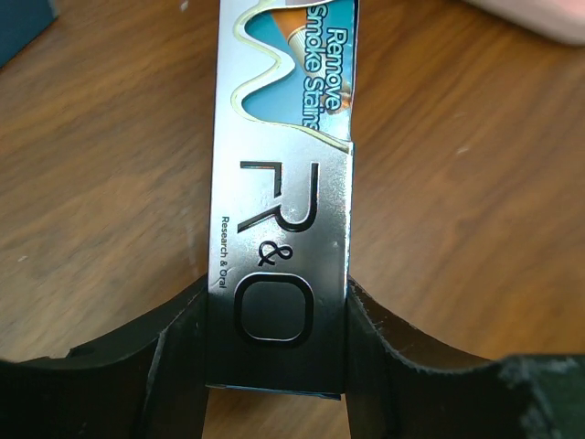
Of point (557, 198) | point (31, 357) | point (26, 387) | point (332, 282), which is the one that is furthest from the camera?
point (557, 198)

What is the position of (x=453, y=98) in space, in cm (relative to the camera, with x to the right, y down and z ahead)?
(9.1, -7.3, 20.7)

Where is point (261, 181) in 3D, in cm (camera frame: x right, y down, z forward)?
(-1.2, -1.3, 11.6)

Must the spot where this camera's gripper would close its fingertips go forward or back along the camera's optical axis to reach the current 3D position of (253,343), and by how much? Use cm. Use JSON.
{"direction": "back", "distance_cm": 3.4}

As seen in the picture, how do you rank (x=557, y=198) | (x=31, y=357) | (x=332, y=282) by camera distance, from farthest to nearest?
(x=557, y=198) > (x=31, y=357) > (x=332, y=282)

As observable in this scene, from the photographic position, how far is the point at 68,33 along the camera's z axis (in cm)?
15.6

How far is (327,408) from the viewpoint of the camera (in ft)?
0.56

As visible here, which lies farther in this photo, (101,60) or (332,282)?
(101,60)

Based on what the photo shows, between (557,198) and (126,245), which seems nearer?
(126,245)

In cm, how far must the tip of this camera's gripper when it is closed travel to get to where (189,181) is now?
6.2

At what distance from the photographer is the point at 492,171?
0.690ft

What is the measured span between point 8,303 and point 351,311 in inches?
5.40

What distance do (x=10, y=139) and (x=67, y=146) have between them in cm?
2.1

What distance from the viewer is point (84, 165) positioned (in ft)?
0.50

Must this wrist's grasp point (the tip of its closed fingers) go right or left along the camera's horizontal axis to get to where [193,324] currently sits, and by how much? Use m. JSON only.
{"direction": "left", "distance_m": 0.020}

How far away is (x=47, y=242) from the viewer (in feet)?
0.48

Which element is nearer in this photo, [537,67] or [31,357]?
[31,357]

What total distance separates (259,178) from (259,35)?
0.156 ft

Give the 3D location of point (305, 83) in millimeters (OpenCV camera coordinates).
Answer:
(2, -45, 116)

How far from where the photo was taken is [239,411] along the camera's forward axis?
6.36 inches

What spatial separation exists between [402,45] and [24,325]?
229mm

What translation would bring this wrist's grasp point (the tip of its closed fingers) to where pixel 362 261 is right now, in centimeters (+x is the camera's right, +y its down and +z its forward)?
(4.1, -0.5, 3.5)

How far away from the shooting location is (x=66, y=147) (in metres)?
0.15

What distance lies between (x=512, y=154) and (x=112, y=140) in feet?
0.72

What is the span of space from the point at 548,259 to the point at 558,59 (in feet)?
0.43

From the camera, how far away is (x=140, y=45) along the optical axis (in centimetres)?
16.3

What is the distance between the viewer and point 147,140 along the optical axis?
161mm
